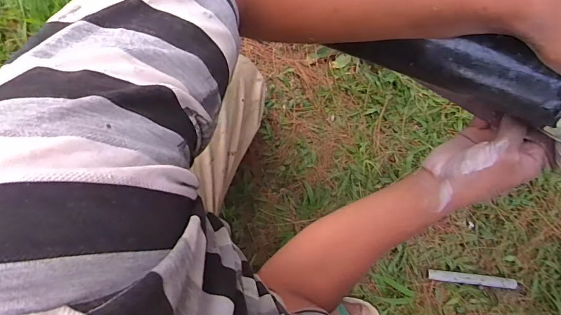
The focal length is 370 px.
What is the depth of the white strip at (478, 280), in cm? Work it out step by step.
Edges: (428, 274), (517, 284)
True size ~ 18.7 cm
Apparent size = sqrt((517 - 428)**2 + (284 - 274)**2) = 90 px
Distance = focal length * true size / apparent size = 370 * 18.7 / 90 = 76.9 cm
